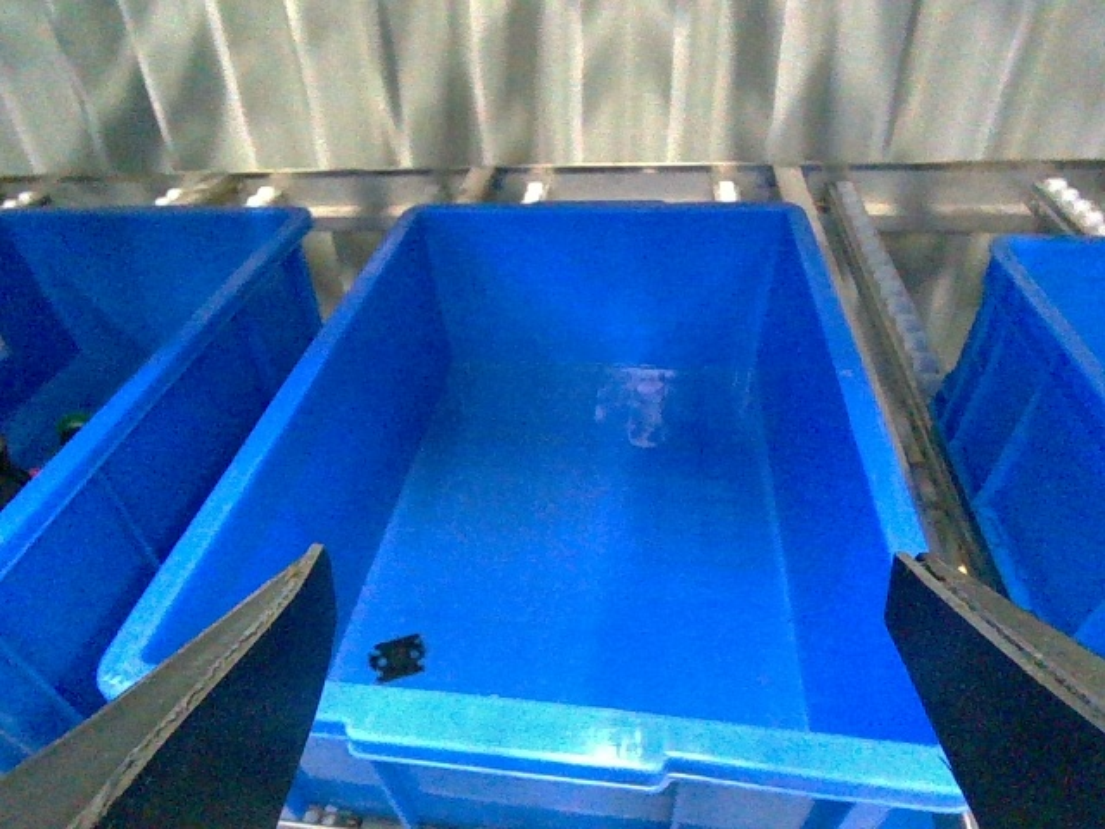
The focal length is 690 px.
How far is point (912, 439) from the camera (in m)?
0.60
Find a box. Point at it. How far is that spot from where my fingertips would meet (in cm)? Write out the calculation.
Where the fingertips would meet: at (606, 577), depth: about 10.0 cm
Box: at (656, 734), depth: about 24.4 cm
Ahead = object depth - fingertip depth = 24.4 - 10.0 = 14.4 cm
Right of the fingertips: about 2.9 cm
Down from the fingertips: about 8.9 cm
Total distance = sqrt(ahead^2 + right^2 + down^2) = sqrt(14.4^2 + 2.9^2 + 8.9^2) = 17.2 cm
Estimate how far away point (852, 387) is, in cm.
42.6
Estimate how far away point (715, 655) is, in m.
0.46
